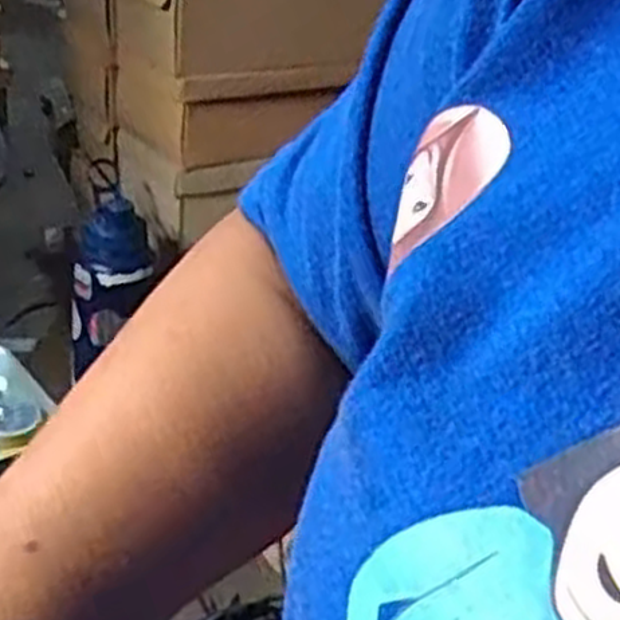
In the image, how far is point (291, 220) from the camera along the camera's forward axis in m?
0.330

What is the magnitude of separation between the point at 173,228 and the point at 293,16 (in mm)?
276

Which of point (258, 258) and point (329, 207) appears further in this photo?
point (258, 258)

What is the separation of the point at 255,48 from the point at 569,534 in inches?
39.93

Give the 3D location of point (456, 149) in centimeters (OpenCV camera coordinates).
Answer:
(3.1, -3.4, 21.8)

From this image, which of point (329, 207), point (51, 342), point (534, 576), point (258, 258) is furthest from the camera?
point (51, 342)

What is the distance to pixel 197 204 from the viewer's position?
1146 mm

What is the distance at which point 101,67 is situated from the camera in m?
1.200

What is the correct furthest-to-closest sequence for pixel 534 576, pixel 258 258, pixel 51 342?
pixel 51 342
pixel 258 258
pixel 534 576

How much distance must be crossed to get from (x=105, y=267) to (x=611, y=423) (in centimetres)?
94.0

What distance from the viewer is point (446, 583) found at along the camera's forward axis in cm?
17.0

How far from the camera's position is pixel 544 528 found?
0.549ft

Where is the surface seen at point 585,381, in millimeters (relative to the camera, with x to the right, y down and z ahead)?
(47, 12, 178)

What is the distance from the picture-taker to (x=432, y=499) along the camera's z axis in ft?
0.584

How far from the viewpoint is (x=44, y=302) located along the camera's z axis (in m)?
1.428

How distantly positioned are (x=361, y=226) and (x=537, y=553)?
14.3 cm

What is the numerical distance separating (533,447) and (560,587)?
2.5 cm

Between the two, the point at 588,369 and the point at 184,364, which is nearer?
the point at 588,369

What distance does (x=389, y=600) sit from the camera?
176 millimetres

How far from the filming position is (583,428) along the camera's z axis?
0.575 ft

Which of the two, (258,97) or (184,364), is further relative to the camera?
(258,97)

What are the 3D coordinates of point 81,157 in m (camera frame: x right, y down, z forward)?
(-0.306, -0.203, 1.354)

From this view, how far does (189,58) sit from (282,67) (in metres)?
0.125
